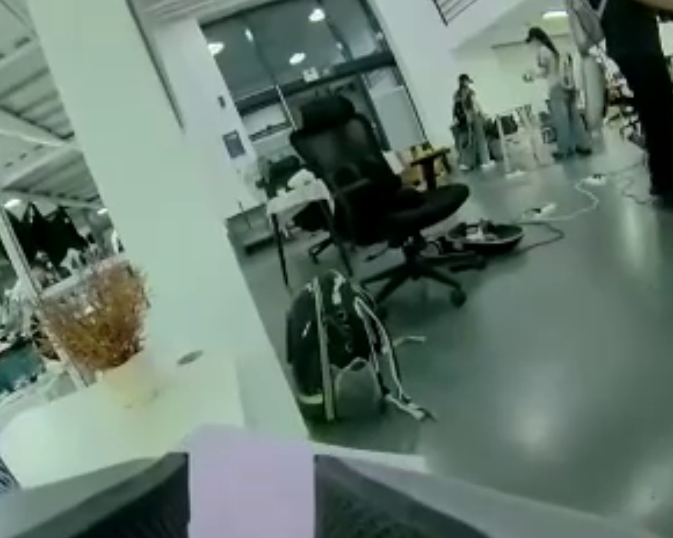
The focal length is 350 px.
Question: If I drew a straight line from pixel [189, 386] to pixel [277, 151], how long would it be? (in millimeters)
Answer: 6192 mm

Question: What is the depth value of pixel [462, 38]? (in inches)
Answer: 230.8 in

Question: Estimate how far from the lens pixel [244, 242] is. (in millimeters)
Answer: 5720 mm

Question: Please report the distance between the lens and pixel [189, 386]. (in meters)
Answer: 0.524 m

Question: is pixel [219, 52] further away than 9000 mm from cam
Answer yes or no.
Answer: No

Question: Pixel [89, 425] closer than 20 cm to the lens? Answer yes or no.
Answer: No

